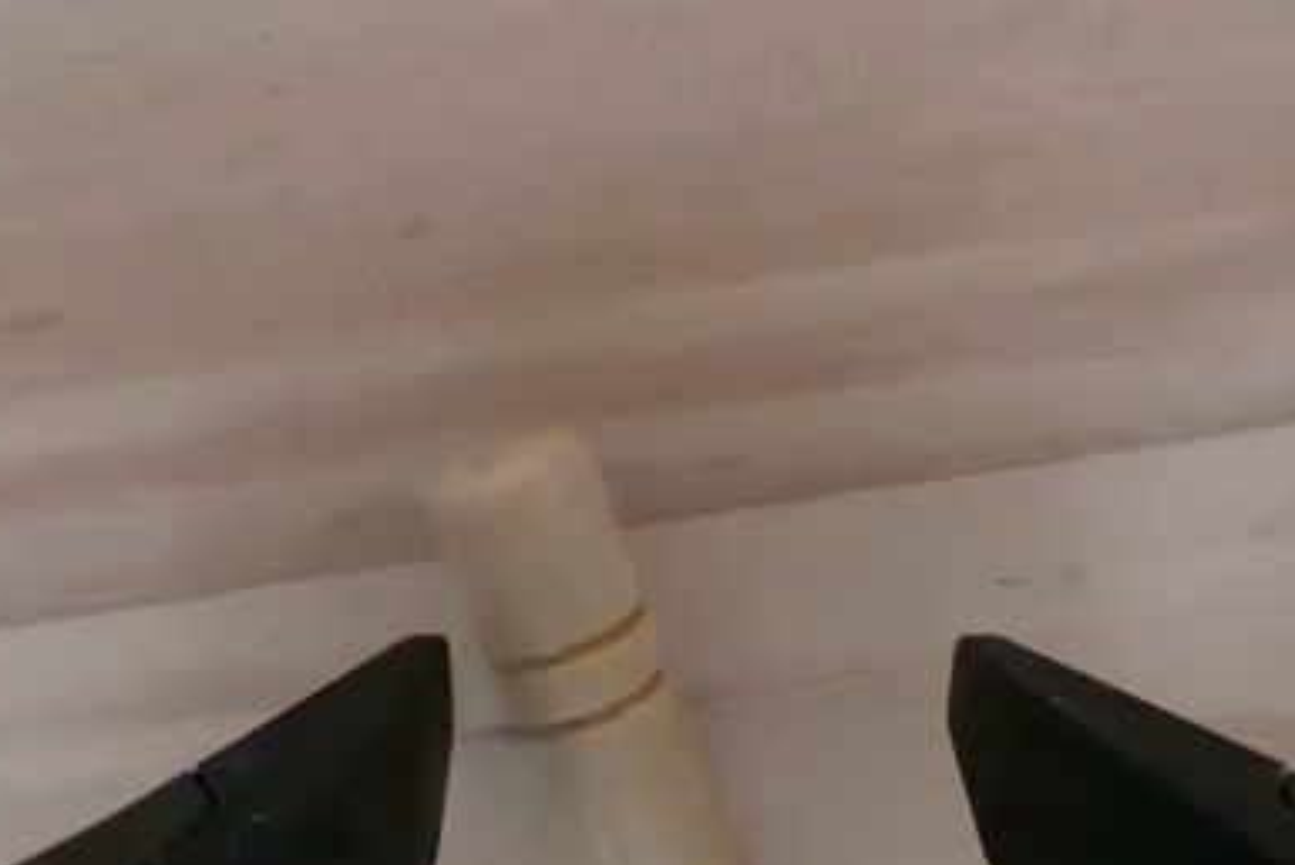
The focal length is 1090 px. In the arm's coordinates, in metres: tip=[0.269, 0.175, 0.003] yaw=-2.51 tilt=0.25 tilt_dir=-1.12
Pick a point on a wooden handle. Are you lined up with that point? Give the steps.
Wooden handle: pixel (539, 557)
Going straight down, the gripper lands at: (699, 669)
Gap right in the image ≈ -0.017 m
Gap up in the image ≈ 0.014 m
Image right, in the arm's axes = (cos(yaw), sin(yaw)) = (cos(-2.51), sin(-2.51)) = (-0.807, -0.590)
Image up, in the arm's axes = (-sin(yaw), cos(yaw)) = (0.590, -0.807)
Move = gap right · image right + gap up · image up = -0.017 · (-0.807, -0.590) + 0.014 · (0.590, -0.807) = (0.022, -0.001) m
New position = tip + move = (0.269, 0.175) + (0.022, -0.001) = (0.291, 0.174) m
Length of the move = √(0.022² + (-0.001)²) = 0.022 m
Lined up (within 0.02 m)? 0.022 ≥ 0.02, so no
